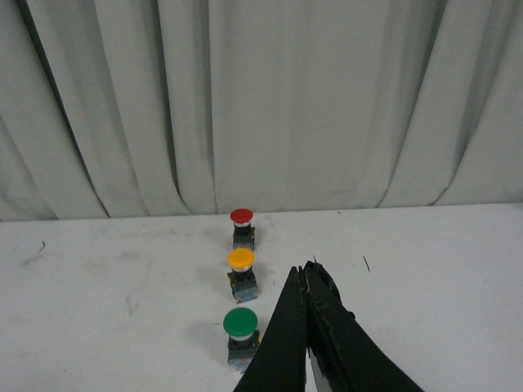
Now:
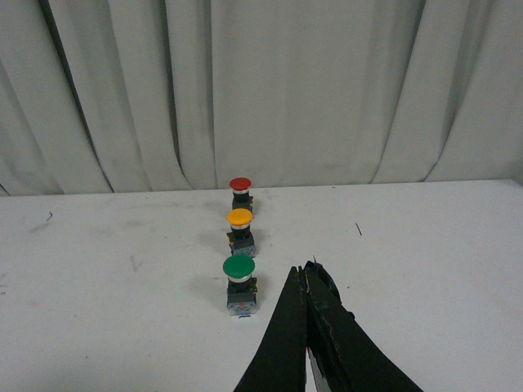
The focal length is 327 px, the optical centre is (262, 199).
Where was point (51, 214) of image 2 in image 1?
[43, 244]
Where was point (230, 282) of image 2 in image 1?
[232, 339]
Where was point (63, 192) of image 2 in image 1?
[57, 217]
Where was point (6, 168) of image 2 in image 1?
out of view
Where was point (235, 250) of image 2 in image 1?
[237, 292]
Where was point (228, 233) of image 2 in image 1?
[229, 274]
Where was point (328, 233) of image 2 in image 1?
[334, 269]
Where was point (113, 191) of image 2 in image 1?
[109, 216]
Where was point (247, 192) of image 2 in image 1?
[248, 224]
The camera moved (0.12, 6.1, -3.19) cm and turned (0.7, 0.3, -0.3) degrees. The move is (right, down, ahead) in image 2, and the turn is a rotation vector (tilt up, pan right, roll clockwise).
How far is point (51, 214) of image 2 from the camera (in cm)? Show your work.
In image 1: (43, 244)
Lens distortion: small
Without the rotation = (43, 244) rotated by (-0.7, -0.3, 0.3) degrees = (40, 247)
Shift in y = 247 - 214 = 33 px
Pixels from centre = 247 - 199 = 48 px
Depth = (focal length · move down - pixels from centre · move ahead) / shift = (327 · 6.1 - 48 · (-3.19)) / 33 = (1994.7 - (-153.12)) / 33 = 2147.82 / 33 = 65.1 cm
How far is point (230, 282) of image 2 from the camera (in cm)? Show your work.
In image 1: (232, 339)
Lens distortion: small
Without the rotation = (232, 339) rotated by (-0.7, -0.3, 0.3) degrees = (229, 344)
Shift in y = 344 - 282 = 62 px
Pixels from centre = 344 - 199 = 145 px
Depth = (focal length · move down - pixels from centre · move ahead) / shift = (327 · 6.1 - 145 · (-3.19)) / 62 = (1994.7 - (-462.55)) / 62 = 2457.25 / 62 = 39.6 cm
